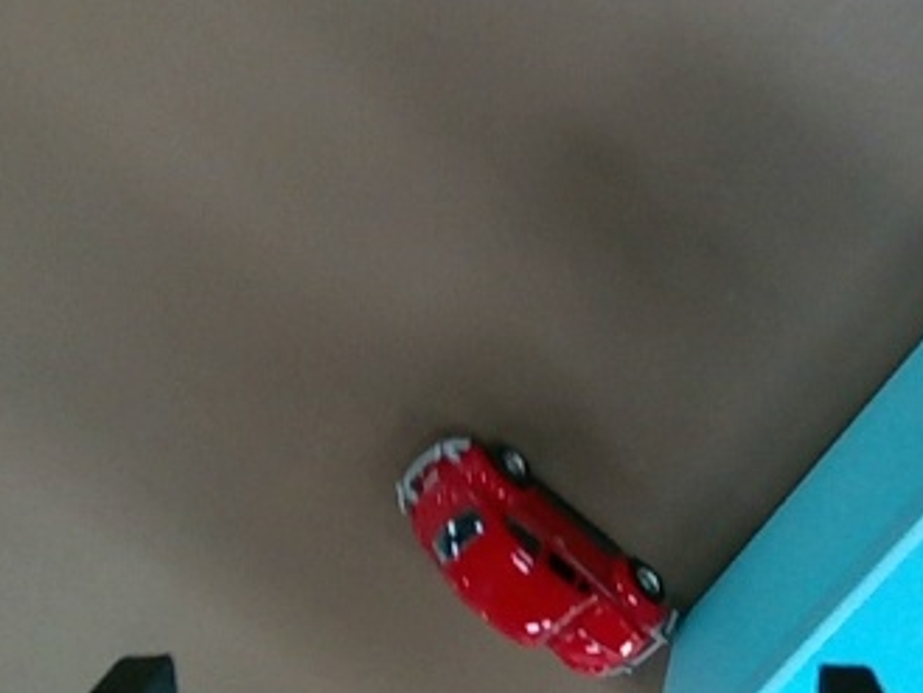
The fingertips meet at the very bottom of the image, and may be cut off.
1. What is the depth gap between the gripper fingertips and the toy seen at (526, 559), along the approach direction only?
212 millimeters.
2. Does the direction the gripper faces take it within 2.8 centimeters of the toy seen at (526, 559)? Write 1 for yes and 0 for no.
0
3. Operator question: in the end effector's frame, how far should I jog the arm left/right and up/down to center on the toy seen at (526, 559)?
6 millimeters left and 57 millimeters down.
